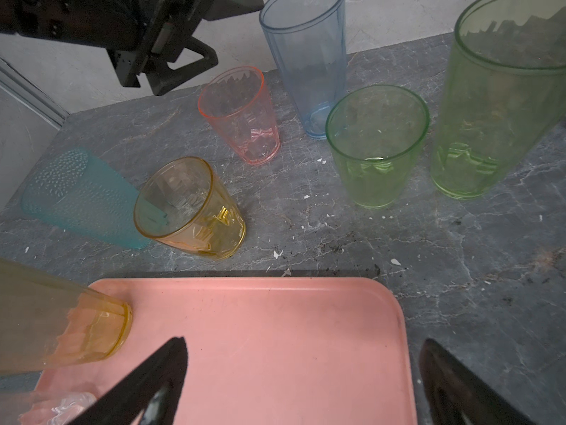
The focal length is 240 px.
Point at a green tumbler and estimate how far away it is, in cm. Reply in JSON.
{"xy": [490, 102], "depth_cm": 14.7}
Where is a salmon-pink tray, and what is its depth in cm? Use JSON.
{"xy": [299, 353], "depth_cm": 21.5}
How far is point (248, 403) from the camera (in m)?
0.21
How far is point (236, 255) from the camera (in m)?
0.28
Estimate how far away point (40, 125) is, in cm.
58.6
